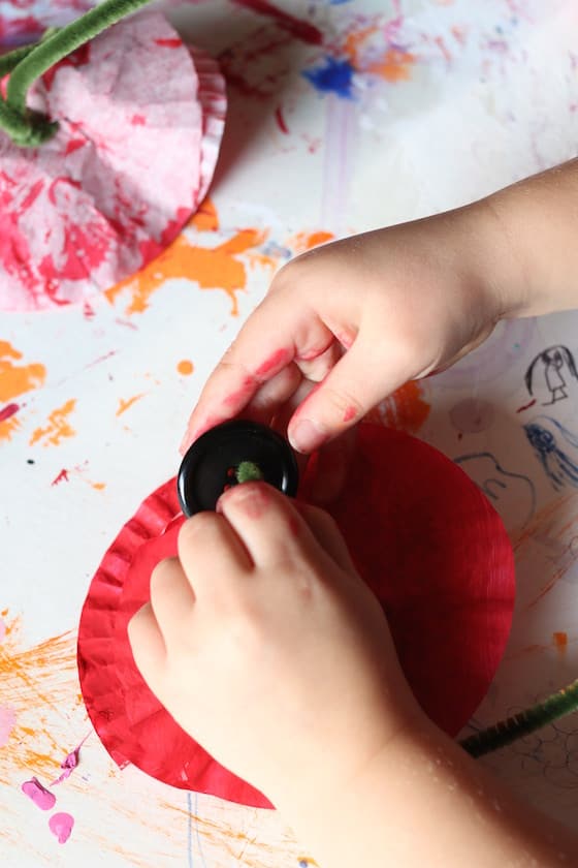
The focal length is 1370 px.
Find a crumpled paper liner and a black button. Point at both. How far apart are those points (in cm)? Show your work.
Crumpled paper liner: at (388, 549), depth ≈ 37.7 cm
Black button: at (227, 460), depth ≈ 36.3 cm
Offset across the image ≈ 5.0 cm
Depth offset = 37.7 - 36.3 = 1.4 cm
Total distance = √(offset across the image² + depth offset²) = √(5.0² + 1.4²) = 5.2 cm
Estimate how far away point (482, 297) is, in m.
0.368
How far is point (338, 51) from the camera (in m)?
0.457
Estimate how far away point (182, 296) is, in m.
0.426
